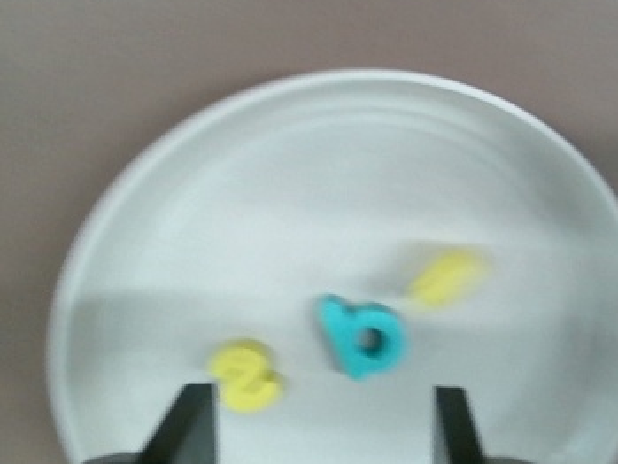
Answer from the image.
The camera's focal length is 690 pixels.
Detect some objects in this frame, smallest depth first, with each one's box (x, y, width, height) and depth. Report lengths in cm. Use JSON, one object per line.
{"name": "yellow plastic piece", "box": [209, 338, 74, 75], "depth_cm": 23.9}
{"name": "blue toy number", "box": [317, 296, 90, 85], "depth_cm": 24.3}
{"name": "yellow plastic piece", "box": [409, 248, 80, 60], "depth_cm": 24.4}

